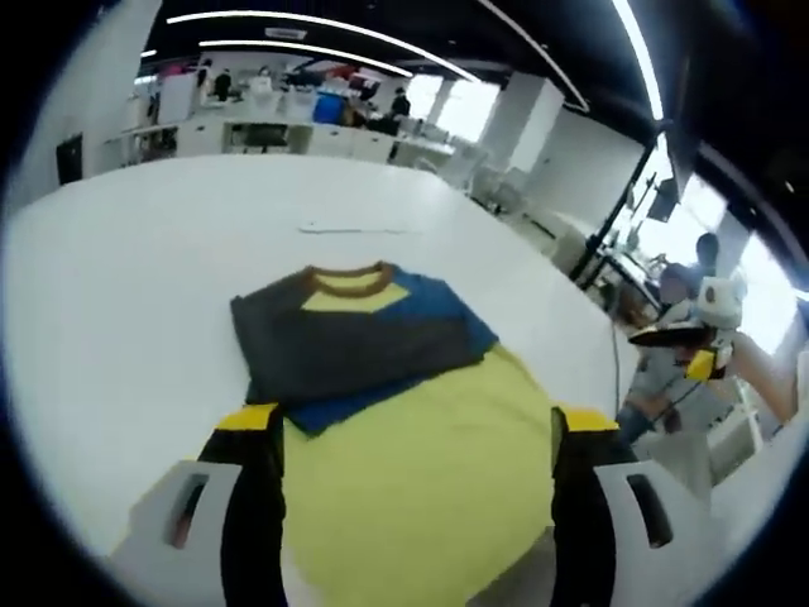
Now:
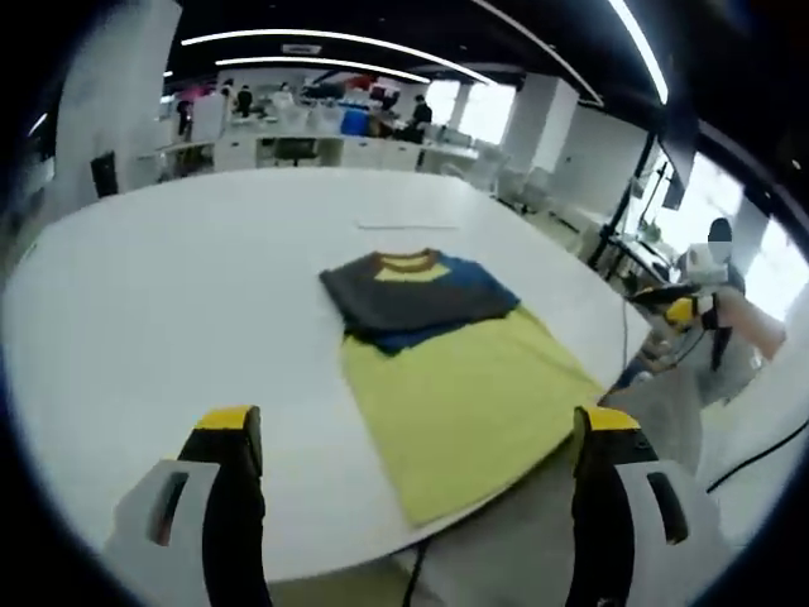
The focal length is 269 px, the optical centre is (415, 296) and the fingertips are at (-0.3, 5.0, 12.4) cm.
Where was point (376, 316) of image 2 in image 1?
[291, 377]
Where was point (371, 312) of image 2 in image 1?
[285, 371]
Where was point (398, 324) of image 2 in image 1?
[323, 389]
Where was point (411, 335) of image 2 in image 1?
[342, 404]
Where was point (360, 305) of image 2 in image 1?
[272, 358]
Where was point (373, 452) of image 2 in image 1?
[289, 566]
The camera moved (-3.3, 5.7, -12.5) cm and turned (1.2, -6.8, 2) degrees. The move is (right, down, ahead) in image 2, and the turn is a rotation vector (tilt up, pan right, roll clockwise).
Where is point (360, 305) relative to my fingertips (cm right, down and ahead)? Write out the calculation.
Match in image 1: (272, 358)
Lens distortion: too large to triangulate
Depth ≈ 37.9 cm
Right of the camera = (x − centre x) × depth / focal length = (360 − 415) × 37.9 / 269 = -7.7 cm
Down from the camera = (y − centre y) × depth / focal length = (305 − 296) × 37.9 / 269 = 1.3 cm
Offset = (right, down, depth) − fingertips = (-7.7, 1.3, 37.9) − (-0.3, 5.0, 12.4) = (-7.4, -3.7, 25.5) cm
Between the fingers? no
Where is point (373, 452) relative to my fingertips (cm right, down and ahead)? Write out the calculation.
Match in image 1: (289, 566)
Lens distortion: too large to triangulate
Depth ≈ 23.4 cm
Right of the camera ≈ -4.2 cm
Down from the camera ≈ 15.5 cm
Offset = (right, down, depth) − fingertips = (-4.2, 15.5, 23.4) − (-0.3, 5.0, 12.4) = (-3.9, 10.5, 11.0) cm
Between the fingers? no
